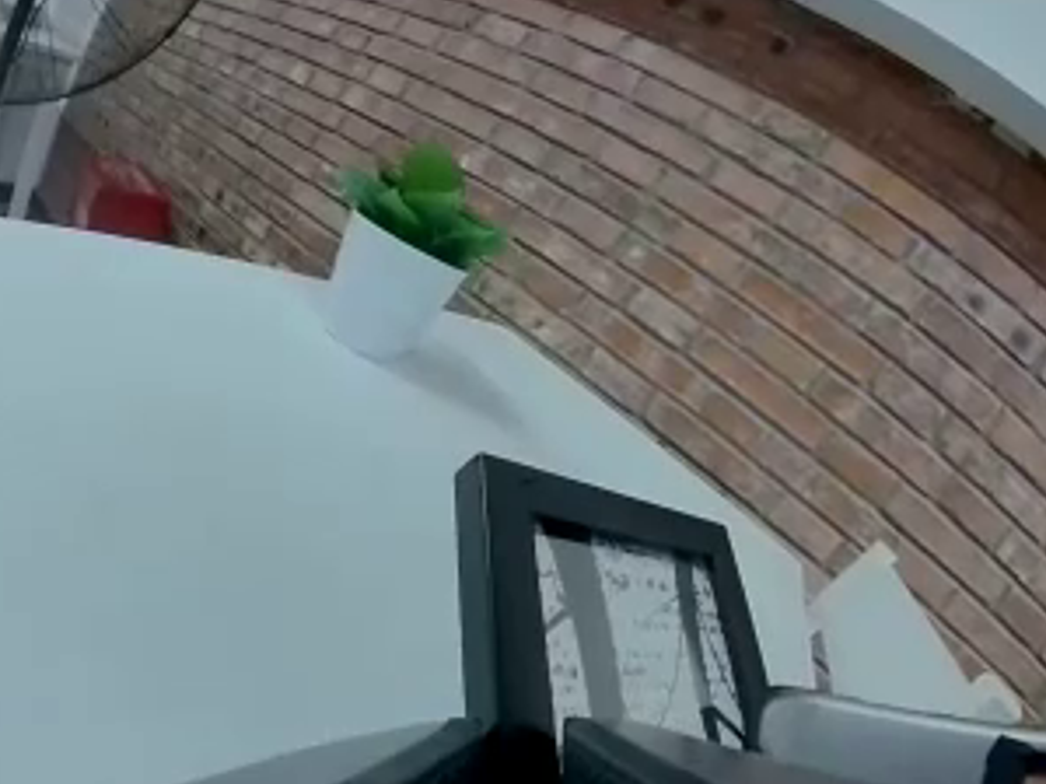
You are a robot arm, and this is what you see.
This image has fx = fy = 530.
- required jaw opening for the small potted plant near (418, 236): 10 centimetres
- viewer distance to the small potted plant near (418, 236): 38 centimetres
